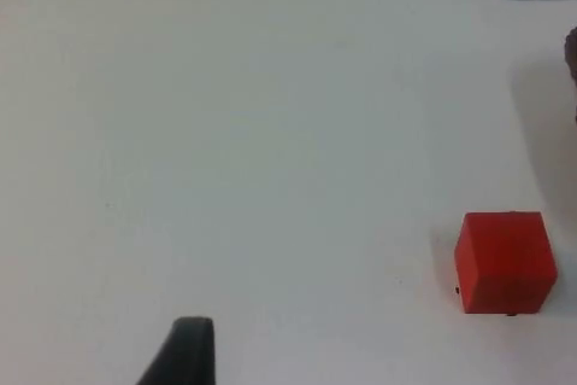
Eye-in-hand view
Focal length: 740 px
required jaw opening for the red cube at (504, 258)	6.4 cm
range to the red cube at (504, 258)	46.9 cm
